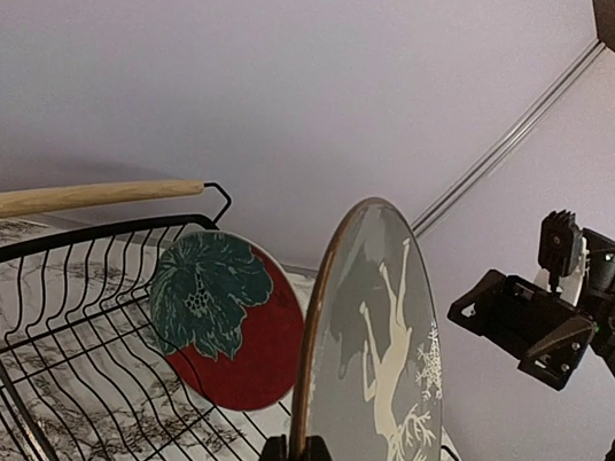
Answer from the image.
The camera is separated from pixel x=589, y=164 by 738 mm.
The distance between the lens and pixel x=138, y=150 is 497 mm.
Relative to the camera, pixel x=513, y=111 sits at a depth of 816 mm.
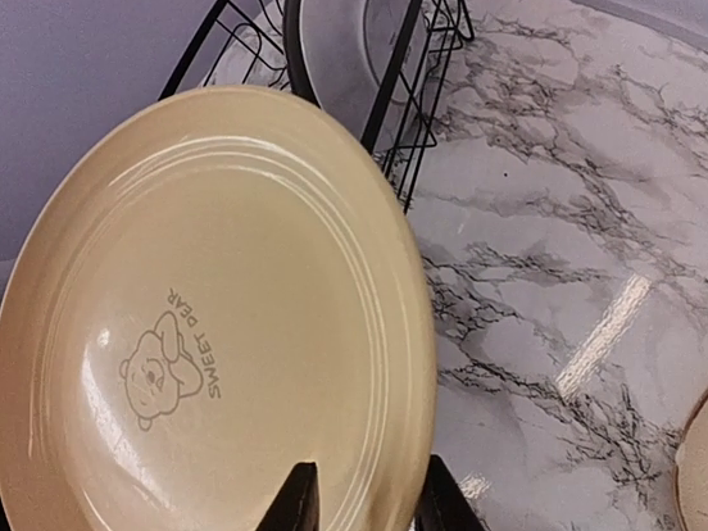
The camera is separated from pixel x=694, y=384 by 255 mm.
The distance between the lens and pixel x=169, y=49 is 734 mm.
Relative to the camera, pixel x=508, y=480 sits at a depth of 304 mm.
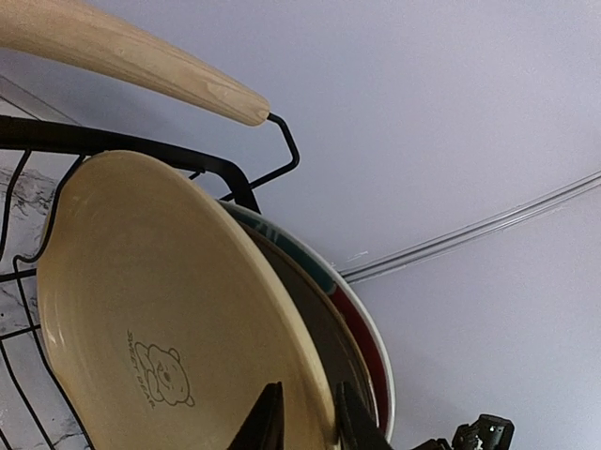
The camera is separated from pixel x=573, y=124 by 391 mm.
The distance between the lens and pixel x=195, y=168 is 169 mm.
Relative to the camera, pixel x=170, y=308 sits at a depth of 127 mm.
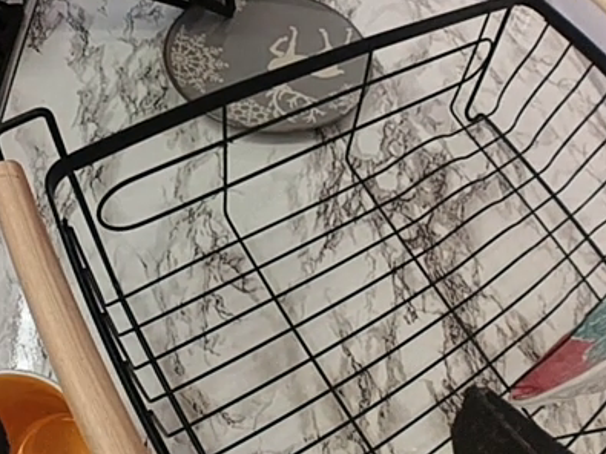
The camera is separated from pixel x=471, y=378 by 396 mm.
The distance between the lens and pixel x=434, y=125 is 526 mm.
Relative to the camera, pixel x=37, y=59 sits at a depth of 490 mm.
